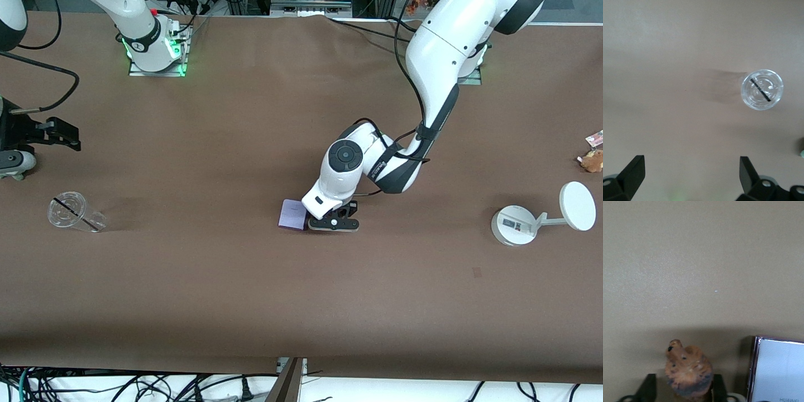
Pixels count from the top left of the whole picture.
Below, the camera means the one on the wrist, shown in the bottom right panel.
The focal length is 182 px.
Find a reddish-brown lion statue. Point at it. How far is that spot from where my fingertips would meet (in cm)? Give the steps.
Where the fingertips would meet: pixel (684, 384), depth ~ 16.4 cm
Reddish-brown lion statue: pixel (689, 376), depth ~ 11.7 cm
Forward = object depth - fingertip depth = 11.7 - 16.4 = -4.7 cm
Right of the fingertips ~ 0.6 cm
Down from the fingertips ~ -2.3 cm
Distance = sqrt(forward**2 + right**2 + down**2) = sqrt((-4.7)**2 + 0.6**2 + (-2.3)**2) = 5.3 cm
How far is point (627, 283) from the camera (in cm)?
17.9
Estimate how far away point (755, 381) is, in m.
0.17
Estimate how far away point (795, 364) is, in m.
0.17
